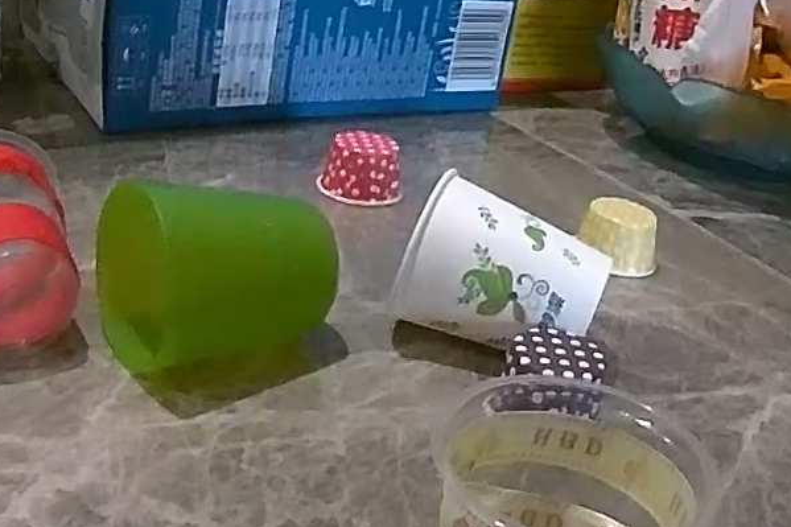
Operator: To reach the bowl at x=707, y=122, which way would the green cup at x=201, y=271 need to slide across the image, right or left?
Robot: right
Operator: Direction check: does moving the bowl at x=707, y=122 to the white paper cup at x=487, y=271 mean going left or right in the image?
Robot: left
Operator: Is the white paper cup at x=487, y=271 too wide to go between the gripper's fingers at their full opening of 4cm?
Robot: yes
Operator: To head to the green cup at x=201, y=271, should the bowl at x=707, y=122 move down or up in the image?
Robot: down
